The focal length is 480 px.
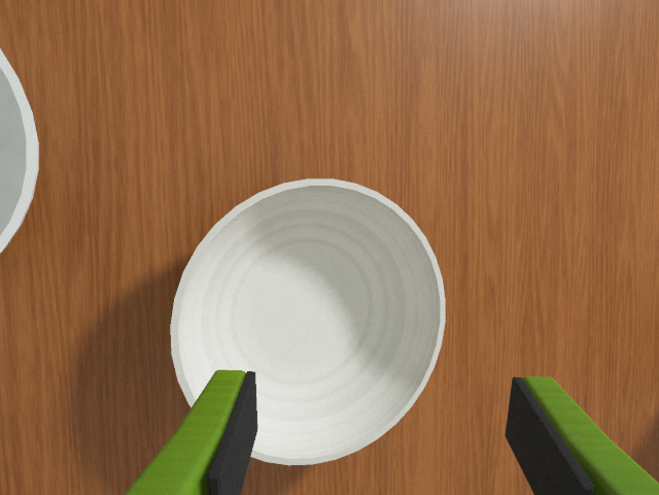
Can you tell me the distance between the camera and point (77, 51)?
19.6 cm

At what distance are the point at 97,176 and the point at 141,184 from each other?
0.018 m

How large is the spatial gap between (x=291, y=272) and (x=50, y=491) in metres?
0.141

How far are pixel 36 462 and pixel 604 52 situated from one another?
37.7 centimetres

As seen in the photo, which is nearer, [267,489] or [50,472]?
[50,472]

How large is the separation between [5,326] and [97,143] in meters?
0.084

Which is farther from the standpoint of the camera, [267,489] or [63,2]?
[267,489]

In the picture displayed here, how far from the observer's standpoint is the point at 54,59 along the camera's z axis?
0.634 feet

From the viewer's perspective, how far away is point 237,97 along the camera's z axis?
8.66 inches

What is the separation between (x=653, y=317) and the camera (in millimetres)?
332

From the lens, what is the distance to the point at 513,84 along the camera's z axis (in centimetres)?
27.4

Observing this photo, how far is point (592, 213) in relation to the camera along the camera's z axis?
304mm

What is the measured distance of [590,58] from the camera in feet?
0.959

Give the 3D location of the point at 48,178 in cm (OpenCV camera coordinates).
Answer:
(-11.6, -2.8, 19.6)

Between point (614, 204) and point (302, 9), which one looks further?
point (614, 204)

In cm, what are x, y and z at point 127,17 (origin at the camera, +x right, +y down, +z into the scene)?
(-8.6, -9.7, 20.1)

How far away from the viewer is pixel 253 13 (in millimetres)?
219
